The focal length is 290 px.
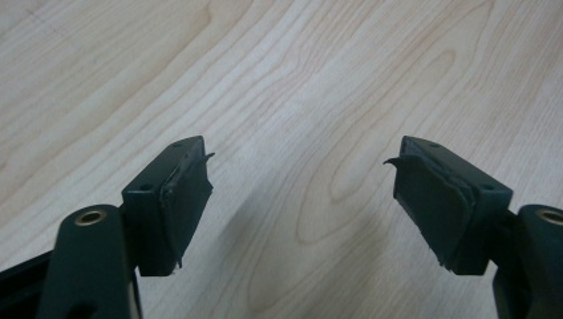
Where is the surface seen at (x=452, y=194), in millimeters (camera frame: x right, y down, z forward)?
(42, 9, 71)

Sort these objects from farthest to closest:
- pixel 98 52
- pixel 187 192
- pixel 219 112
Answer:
pixel 98 52 → pixel 219 112 → pixel 187 192

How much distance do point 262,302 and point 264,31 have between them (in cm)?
13.9

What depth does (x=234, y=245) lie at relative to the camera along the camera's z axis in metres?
0.119

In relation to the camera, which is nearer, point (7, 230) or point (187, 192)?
point (187, 192)

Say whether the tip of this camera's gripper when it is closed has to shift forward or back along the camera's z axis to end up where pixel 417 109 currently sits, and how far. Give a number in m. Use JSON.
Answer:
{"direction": "forward", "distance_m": 0.029}

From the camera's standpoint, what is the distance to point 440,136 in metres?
0.135

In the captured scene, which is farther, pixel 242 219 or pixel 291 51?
pixel 291 51

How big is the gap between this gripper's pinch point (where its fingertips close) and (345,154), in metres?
0.030

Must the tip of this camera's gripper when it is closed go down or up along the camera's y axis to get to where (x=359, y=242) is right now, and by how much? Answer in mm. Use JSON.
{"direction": "down", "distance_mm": 32}

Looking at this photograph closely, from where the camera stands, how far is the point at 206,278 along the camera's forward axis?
11.5 centimetres

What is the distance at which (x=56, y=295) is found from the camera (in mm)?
50

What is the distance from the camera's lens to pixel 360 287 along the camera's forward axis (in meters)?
0.112

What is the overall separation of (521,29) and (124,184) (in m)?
0.220

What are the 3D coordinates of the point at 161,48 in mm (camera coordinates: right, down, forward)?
(-69, -63, 163)

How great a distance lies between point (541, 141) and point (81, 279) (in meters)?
0.177

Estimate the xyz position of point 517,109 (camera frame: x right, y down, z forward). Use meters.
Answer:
(0.114, -0.024, 0.138)

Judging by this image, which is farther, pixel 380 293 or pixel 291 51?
pixel 291 51

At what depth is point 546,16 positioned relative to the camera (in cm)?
15.9

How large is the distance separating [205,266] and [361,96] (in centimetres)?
10.7

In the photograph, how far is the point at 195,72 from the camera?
155 millimetres

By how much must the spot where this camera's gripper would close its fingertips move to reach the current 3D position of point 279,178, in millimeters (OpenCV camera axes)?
(-11, 7, 18)

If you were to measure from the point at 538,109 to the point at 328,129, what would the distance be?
10.1cm

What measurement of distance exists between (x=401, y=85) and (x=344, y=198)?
68 millimetres

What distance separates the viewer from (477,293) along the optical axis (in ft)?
0.363

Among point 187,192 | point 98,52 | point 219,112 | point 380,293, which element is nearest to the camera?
point 187,192

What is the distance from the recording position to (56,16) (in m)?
0.178
